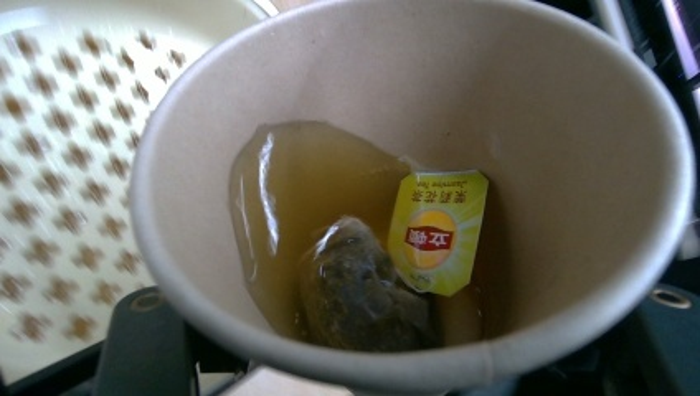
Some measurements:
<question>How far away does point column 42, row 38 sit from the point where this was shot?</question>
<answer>19.7 cm</answer>
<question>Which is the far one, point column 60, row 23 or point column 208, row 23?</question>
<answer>point column 208, row 23</answer>
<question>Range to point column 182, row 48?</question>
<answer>25.0 cm</answer>
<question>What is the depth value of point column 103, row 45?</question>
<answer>21.6 cm</answer>
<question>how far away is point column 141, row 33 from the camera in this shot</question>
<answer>23.3 cm</answer>
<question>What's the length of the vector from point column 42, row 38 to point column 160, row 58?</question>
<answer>6.1 cm</answer>
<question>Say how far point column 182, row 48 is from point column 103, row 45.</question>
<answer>4.8 cm</answer>
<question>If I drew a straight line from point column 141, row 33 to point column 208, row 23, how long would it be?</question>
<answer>5.2 cm</answer>
